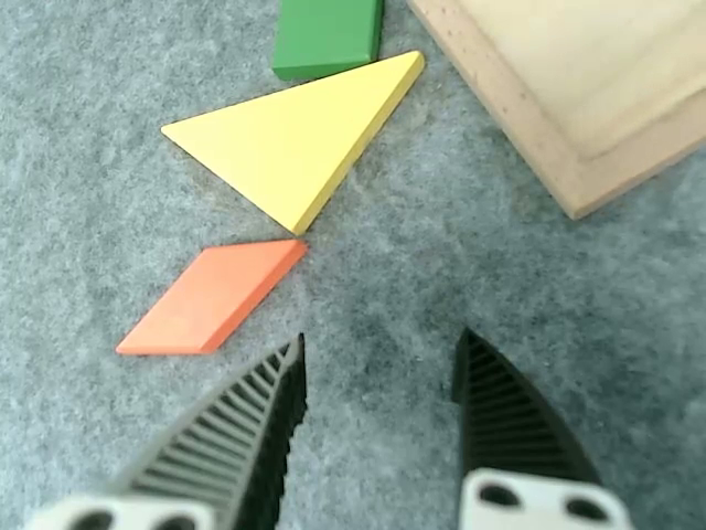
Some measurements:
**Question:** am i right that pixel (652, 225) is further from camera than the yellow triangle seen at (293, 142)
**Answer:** nope

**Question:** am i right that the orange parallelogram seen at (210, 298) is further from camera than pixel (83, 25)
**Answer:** nope

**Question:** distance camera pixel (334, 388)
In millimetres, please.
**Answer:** 153 millimetres

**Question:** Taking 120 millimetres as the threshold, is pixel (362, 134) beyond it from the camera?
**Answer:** yep

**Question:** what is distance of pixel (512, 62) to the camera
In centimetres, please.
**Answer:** 15.1 centimetres

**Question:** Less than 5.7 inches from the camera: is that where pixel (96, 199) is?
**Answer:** nope

